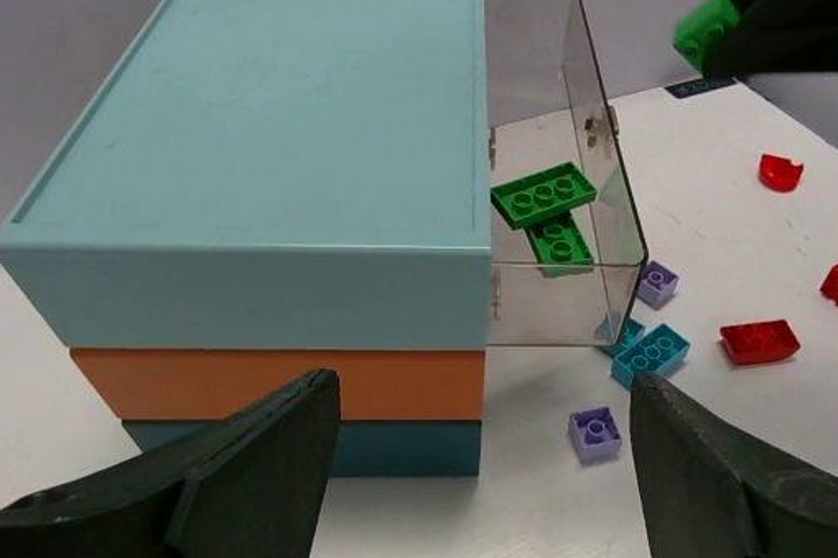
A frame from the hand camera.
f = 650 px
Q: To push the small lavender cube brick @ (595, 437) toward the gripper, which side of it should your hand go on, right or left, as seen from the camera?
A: right
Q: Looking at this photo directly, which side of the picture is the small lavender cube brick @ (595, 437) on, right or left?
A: right
